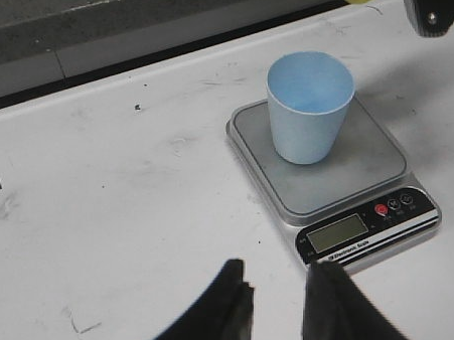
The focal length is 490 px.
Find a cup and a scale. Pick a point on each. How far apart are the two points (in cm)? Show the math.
Cup: at (310, 86), depth ≈ 45.5 cm
Scale: at (354, 208), depth ≈ 45.4 cm
Difference in the image plane ≈ 12.0 cm
Depth difference = 45.5 - 45.4 = 0.1 cm
Distance = √(difference in the image plane² + depth difference²) = √(12.0² + 0.1²) = 12.0 cm
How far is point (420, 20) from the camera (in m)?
0.32
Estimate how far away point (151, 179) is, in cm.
48.8
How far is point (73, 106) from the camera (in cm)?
53.9
